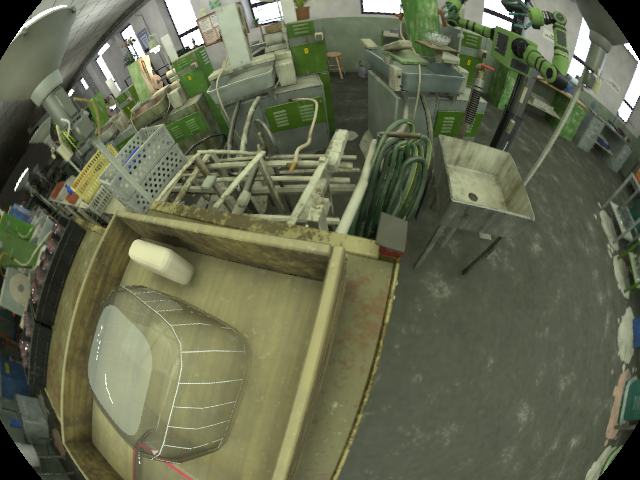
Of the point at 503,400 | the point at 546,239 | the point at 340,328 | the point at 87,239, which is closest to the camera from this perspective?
the point at 340,328

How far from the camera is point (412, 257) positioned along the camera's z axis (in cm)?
144.1

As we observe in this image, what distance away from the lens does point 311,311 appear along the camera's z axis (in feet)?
1.07

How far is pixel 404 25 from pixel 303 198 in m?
1.73

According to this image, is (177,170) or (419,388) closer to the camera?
(177,170)

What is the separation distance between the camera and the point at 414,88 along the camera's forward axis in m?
1.12

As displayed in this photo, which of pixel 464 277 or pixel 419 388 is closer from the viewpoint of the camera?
pixel 419 388

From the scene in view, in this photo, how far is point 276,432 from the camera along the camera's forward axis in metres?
0.24

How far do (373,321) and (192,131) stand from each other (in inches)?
108.01

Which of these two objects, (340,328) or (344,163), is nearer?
(340,328)

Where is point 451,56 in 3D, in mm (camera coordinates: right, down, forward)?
(987, -1377, 1039)

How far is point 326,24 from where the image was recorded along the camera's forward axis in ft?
8.00

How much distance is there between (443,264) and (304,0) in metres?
2.37

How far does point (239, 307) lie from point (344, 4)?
166.43 inches

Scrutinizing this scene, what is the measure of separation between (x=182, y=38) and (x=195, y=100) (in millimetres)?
3607

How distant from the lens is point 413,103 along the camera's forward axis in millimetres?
1284

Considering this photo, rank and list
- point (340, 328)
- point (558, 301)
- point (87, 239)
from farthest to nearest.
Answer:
point (558, 301)
point (87, 239)
point (340, 328)

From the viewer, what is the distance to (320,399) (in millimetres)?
271

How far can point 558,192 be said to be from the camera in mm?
1490

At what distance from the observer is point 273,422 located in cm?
24.5

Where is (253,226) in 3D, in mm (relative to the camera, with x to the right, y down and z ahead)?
(-136, -28, 437)

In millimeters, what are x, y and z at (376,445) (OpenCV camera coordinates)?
(337, 1224, 882)

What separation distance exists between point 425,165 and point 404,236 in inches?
24.12
